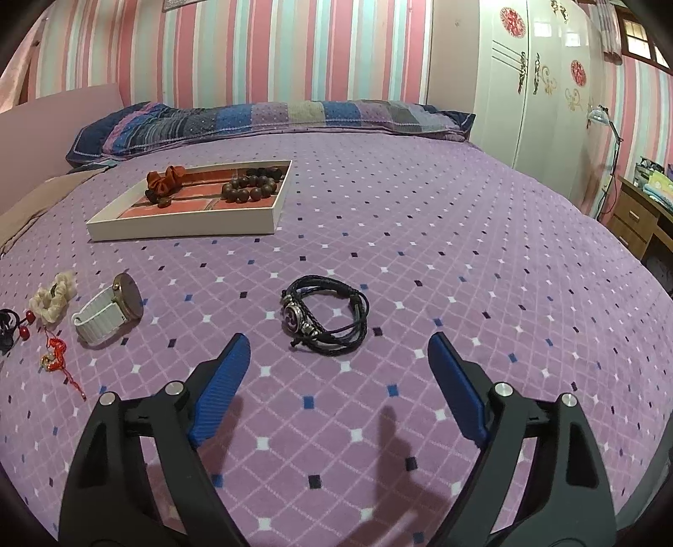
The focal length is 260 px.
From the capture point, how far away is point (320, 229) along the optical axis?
1.045 feet

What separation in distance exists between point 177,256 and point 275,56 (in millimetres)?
1672

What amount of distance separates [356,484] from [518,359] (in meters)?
0.153

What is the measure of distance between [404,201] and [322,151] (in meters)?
0.378

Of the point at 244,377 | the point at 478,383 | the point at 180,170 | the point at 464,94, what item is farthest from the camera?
the point at 464,94

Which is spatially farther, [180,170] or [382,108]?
[382,108]

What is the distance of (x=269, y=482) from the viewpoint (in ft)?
0.325

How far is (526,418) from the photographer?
0.050 m

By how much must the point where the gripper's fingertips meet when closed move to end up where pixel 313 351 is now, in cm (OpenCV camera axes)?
(-1.6, 2.1, 4.3)

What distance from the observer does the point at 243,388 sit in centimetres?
14.4

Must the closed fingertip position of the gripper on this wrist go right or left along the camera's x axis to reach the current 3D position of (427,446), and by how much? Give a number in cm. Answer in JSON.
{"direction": "right", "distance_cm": 5.2}

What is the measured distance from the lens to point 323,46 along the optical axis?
1231 mm

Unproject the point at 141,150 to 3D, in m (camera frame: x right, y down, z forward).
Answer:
(-0.905, -0.549, 0.866)

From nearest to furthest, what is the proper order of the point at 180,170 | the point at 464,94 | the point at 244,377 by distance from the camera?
the point at 244,377 < the point at 180,170 < the point at 464,94

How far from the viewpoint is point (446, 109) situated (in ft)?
4.269

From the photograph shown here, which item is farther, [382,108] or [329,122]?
[382,108]

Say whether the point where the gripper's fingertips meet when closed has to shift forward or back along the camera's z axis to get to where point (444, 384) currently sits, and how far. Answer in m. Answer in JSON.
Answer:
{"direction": "back", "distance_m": 0.038}

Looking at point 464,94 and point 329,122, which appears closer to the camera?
point 329,122

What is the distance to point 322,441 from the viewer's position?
121 mm

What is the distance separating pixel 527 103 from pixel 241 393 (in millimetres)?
1844

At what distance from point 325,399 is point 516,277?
0.817ft

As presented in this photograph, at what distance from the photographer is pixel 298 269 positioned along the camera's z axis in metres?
0.245

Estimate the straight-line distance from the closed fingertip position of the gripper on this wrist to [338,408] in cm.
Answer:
4.8

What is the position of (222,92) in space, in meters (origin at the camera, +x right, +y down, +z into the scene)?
(-0.748, -1.153, 1.309)

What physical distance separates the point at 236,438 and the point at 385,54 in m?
1.978

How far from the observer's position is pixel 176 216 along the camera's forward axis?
277 mm

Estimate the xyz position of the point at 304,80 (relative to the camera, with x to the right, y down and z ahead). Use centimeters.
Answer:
(-20.5, -121.7, 136.5)
